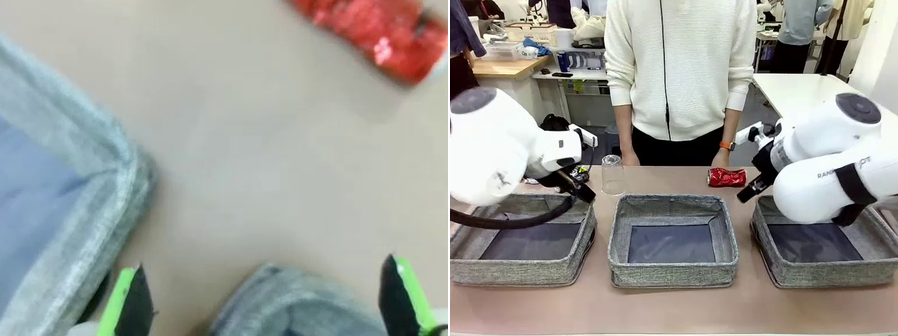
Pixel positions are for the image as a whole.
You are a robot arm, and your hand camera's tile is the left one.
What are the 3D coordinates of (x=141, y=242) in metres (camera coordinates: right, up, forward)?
(-0.053, -0.047, 0.262)

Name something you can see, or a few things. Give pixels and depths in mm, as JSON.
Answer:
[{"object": "crushed red can", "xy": [369, 7], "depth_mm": 251}]

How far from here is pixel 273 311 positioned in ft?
0.592

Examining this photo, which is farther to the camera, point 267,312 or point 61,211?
point 61,211

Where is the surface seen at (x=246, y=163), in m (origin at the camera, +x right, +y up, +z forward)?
(0.015, 0.003, 0.274)

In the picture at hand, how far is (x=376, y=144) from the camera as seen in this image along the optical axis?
283 mm

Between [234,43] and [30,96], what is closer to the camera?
[30,96]

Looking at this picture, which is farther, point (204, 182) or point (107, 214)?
point (204, 182)

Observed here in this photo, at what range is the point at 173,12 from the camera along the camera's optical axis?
0.929 ft

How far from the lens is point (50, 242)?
9.88 inches

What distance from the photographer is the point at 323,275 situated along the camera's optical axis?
269 millimetres

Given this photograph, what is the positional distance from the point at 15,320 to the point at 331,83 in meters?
0.268

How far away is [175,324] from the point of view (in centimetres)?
25.6

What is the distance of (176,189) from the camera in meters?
0.268

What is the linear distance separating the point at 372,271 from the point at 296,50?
16.3cm

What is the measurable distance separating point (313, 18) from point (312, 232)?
0.491 feet

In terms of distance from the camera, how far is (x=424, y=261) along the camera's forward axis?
27.5cm

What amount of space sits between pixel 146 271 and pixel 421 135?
0.216 metres
